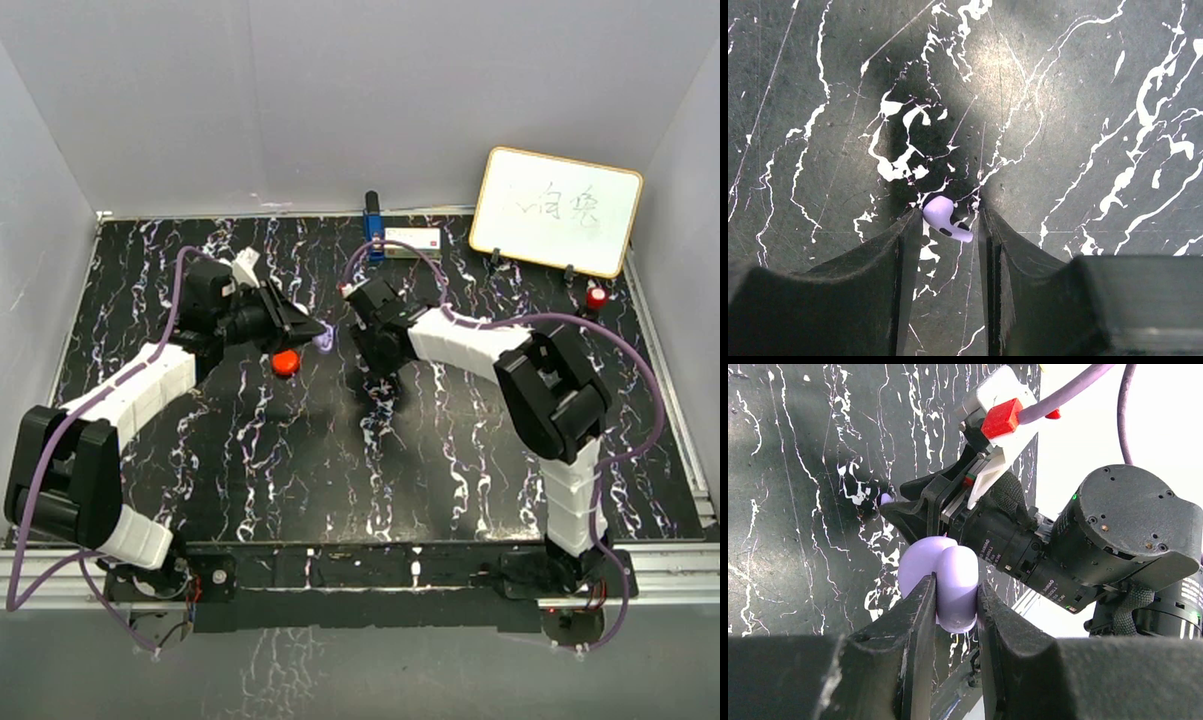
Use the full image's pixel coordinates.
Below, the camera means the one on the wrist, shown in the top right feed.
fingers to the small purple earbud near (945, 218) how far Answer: Looks like 0.6 cm.
